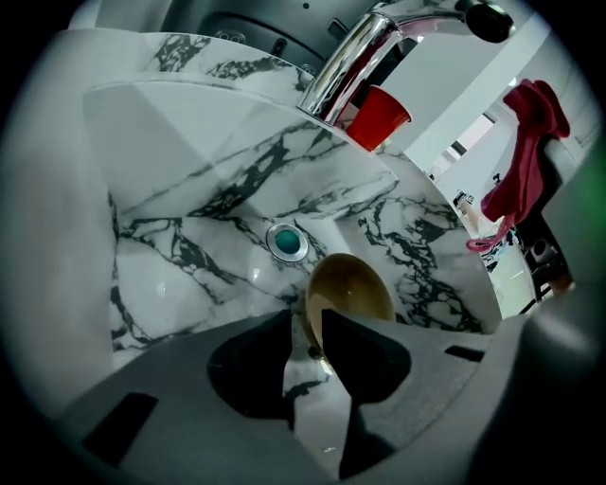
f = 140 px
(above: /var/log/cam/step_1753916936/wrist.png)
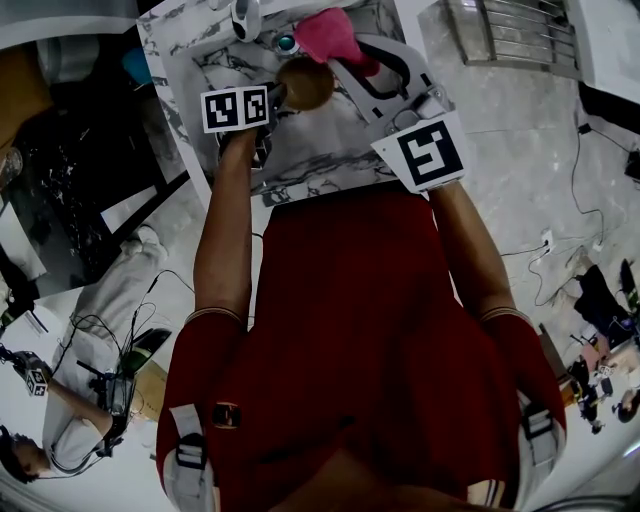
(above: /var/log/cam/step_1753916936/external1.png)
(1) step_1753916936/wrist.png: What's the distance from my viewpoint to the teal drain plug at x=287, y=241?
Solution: The distance between the lens and the teal drain plug at x=287, y=241 is 19.2 centimetres.
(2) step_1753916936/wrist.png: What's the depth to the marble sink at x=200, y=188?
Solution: The distance from the camera to the marble sink at x=200, y=188 is 11.6 centimetres.
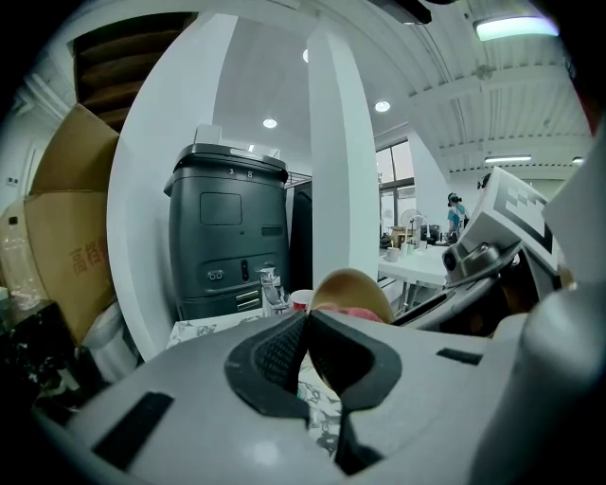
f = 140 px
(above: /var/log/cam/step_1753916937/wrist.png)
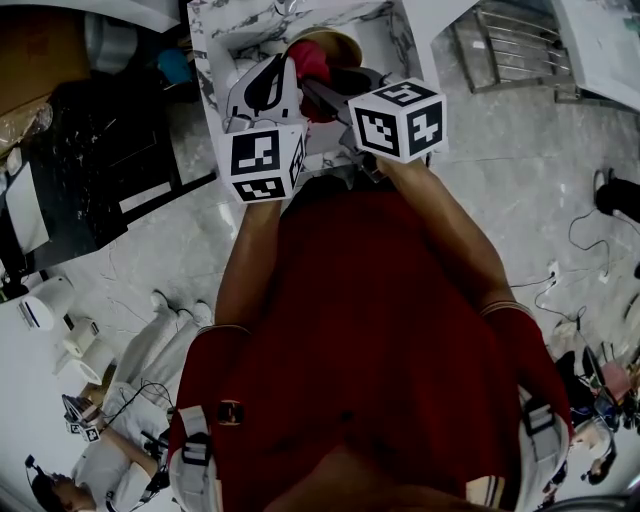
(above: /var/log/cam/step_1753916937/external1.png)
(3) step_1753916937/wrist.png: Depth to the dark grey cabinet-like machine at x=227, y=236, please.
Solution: Relative to the camera, the dark grey cabinet-like machine at x=227, y=236 sits at a depth of 51.3 centimetres.
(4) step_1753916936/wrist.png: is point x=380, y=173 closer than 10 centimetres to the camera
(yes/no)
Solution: No
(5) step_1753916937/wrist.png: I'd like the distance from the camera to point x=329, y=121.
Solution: Measured from the camera, point x=329, y=121 is 53.2 centimetres away.
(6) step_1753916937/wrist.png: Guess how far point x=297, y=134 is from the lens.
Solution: Point x=297, y=134 appears at a camera distance of 415.0 centimetres.
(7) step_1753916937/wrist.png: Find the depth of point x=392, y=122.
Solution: The range from the camera to point x=392, y=122 is 339.2 centimetres.
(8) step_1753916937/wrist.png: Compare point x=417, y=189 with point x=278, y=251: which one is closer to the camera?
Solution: Point x=417, y=189 and point x=278, y=251 differ in depth, and the closer of them is point x=278, y=251.
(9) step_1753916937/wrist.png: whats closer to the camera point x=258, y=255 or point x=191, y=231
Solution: Comparing point x=258, y=255 with point x=191, y=231, the nearer to the camera is point x=191, y=231.
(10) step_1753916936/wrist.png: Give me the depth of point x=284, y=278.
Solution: From the lens, point x=284, y=278 is about 16.0 centimetres away.
